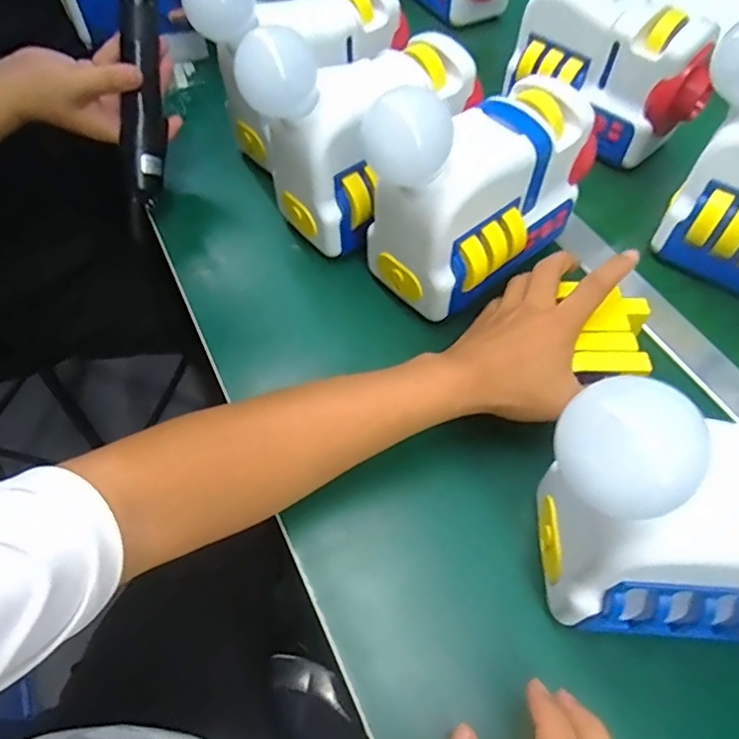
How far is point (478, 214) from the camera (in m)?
0.404
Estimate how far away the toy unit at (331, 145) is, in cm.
49.6
